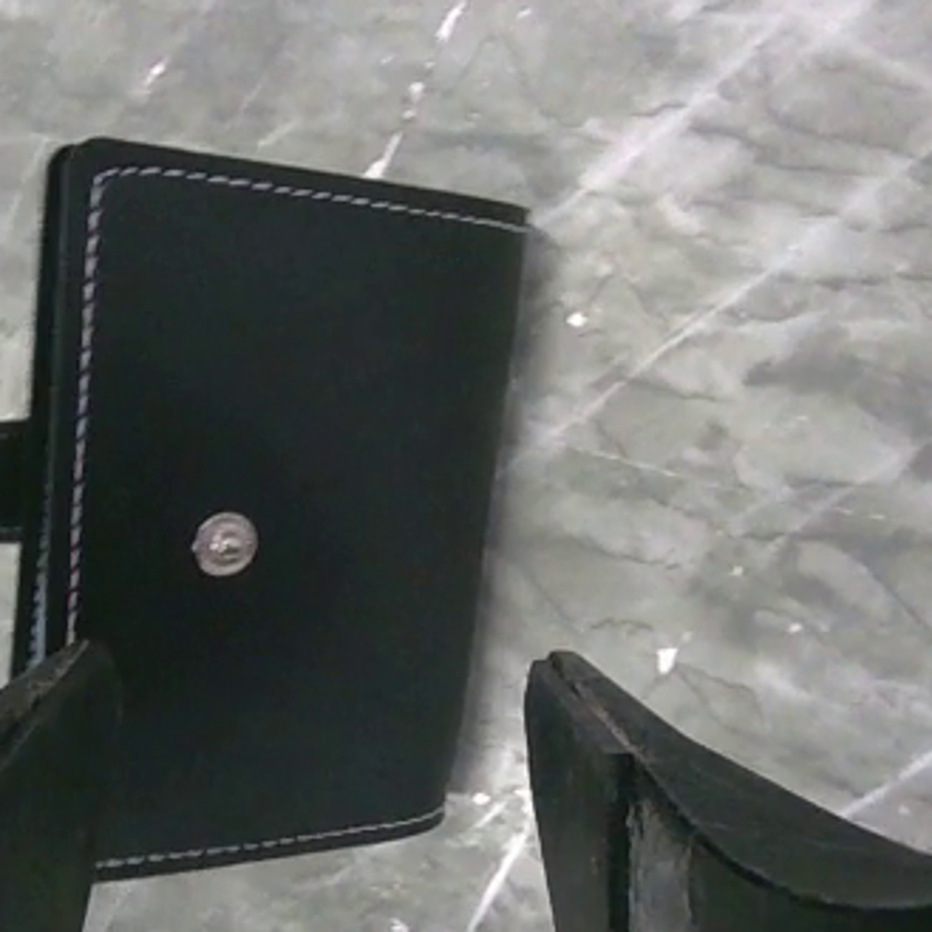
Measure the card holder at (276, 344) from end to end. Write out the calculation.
Actual size ≈ 10.3 cm
Edge pixels: (205, 866), (292, 172)
Size in pixels = √((292 − 205)² + (866 − 172)²) = 699 px
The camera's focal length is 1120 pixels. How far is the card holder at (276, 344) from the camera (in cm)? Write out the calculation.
Distance from the camera = focal length × actual size ÷ size in pixels = 1120 × 10.3 ÷ 699 = 16.5 cm
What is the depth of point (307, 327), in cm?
15.8
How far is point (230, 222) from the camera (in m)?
0.148
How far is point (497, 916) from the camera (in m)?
0.205
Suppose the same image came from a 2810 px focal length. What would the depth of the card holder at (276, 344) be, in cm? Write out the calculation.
Distance from the camera = focal length × actual size ÷ size in pixels = 2810 × 10.3 ÷ 699 = 41.4 cm
